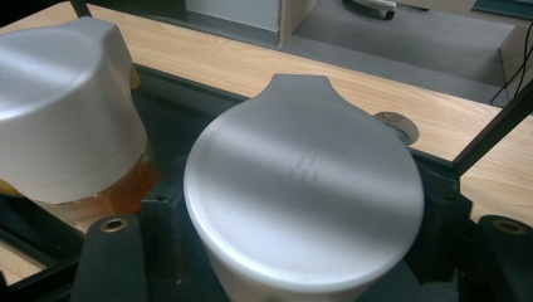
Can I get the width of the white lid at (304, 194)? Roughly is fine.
I'd estimate 6 cm.

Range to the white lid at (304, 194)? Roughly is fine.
That's 7 cm.

